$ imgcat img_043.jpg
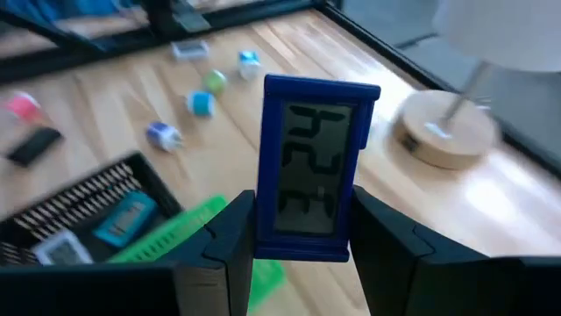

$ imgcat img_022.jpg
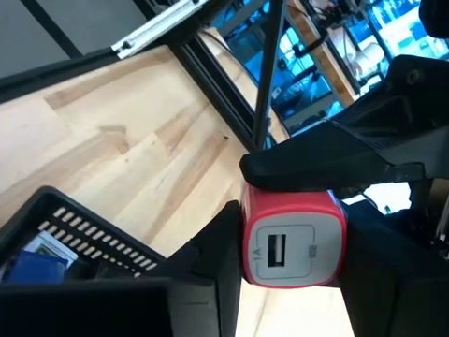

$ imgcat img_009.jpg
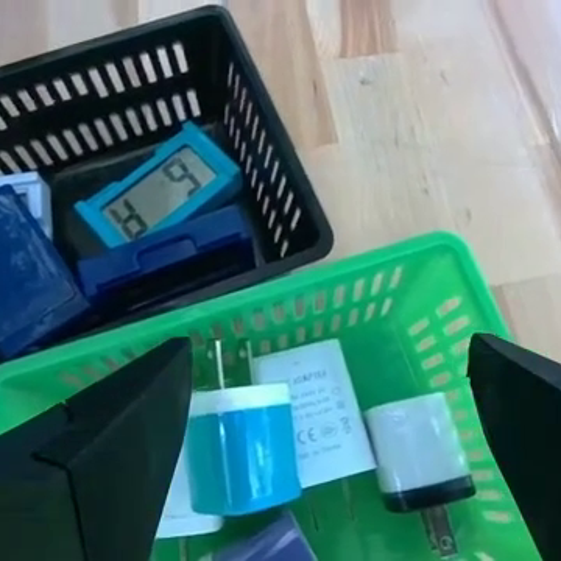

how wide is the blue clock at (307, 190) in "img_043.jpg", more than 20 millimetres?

Yes

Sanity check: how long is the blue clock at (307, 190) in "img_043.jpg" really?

60 millimetres

